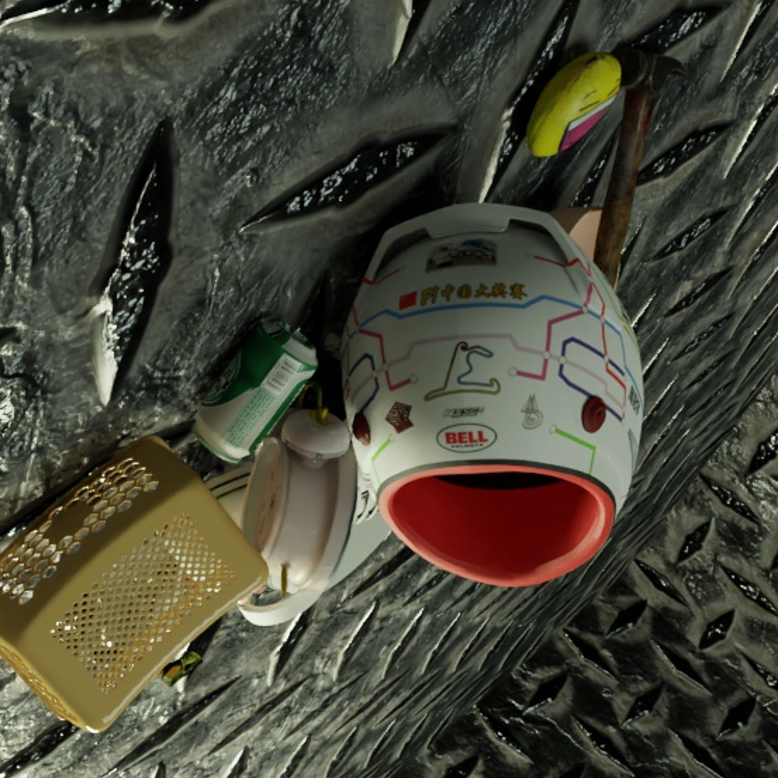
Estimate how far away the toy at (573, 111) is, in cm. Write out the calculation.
Edges: (616, 57), (530, 152)
Actual span parallel to the image plane ≈ 10.0 cm
Span in the image = √((616 − 530)² + (152 − 57)²) = 128 px
Focal length ≈ 1290 px
Distance = focal length × actual span ÷ span in the image = 1290 × 10.0 ÷ 128 = 100.8 cm
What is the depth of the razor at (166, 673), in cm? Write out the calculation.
Edges: (103, 689), (201, 651)
Actual span parallel to the image plane ≈ 9.6 cm
Span in the image = √((201 − 103)² + (689 − 651)²) = 105 px
Distance = focal length × actual span ÷ span in the image = 1290 × 9.6 ÷ 105 = 117.9 cm
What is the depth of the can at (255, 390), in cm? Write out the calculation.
Edges: (297, 332), (209, 451)
Actual span parallel to the image plane ≈ 10.7 cm
Span in the image = √((297 − 209)² + (451 − 332)²) = 148 px
Distance = focal length × actual span ÷ span in the image = 1290 × 10.7 ÷ 148 = 93.3 cm
